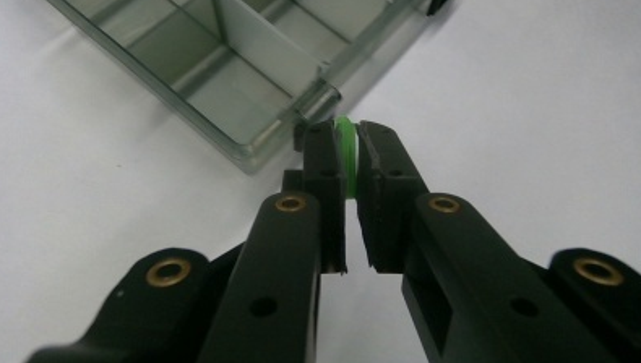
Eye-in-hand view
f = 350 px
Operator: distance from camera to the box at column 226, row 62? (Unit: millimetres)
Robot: 188 mm, roughly.
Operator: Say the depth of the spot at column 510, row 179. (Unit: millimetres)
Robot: I'd say 183 mm.
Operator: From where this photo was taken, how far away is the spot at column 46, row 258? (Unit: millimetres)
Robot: I'd estimate 151 mm.
